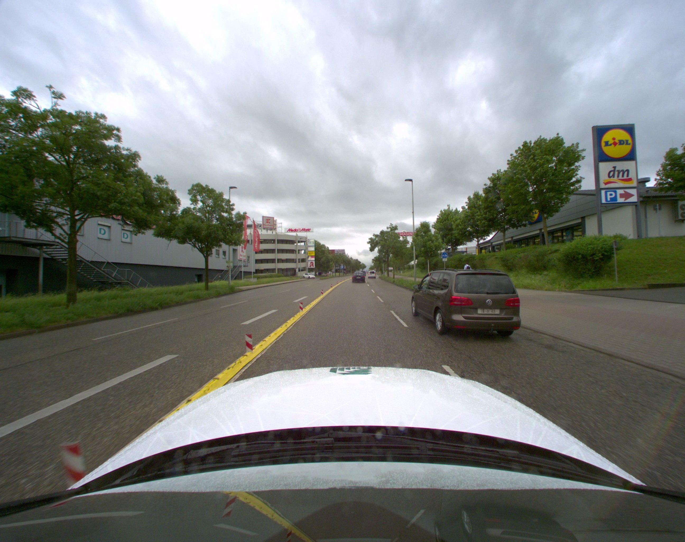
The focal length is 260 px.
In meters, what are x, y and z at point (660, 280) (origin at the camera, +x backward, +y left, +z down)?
(-13.24, -16.18, 0.57)

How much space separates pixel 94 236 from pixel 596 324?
36861 millimetres

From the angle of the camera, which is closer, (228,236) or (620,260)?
(620,260)

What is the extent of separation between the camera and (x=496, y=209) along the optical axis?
100 ft

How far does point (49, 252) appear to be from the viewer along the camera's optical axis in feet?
69.2

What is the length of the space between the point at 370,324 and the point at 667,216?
99.0ft

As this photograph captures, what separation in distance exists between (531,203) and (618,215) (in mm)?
7311

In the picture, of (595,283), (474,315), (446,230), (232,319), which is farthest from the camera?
(446,230)

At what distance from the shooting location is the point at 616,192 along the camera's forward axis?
741 inches

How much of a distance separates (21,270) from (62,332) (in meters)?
20.5

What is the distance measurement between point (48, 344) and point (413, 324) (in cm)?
923

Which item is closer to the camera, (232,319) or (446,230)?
(232,319)

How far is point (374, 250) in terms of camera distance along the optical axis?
1914 inches

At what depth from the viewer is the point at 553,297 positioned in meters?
12.0

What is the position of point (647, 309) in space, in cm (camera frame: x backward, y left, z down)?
(-825, -965, 126)

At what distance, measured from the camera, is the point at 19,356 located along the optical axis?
533 cm

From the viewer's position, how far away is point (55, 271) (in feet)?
72.4

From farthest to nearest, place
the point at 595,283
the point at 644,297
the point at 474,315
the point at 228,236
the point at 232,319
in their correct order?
1. the point at 228,236
2. the point at 595,283
3. the point at 644,297
4. the point at 232,319
5. the point at 474,315

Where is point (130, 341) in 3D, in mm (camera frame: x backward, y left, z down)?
(-6204, 5246, 1714)

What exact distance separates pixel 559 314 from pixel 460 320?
5.48 m

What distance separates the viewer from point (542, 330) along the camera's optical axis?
21.6 feet

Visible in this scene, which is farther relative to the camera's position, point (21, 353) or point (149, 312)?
point (149, 312)

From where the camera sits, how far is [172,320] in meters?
9.23
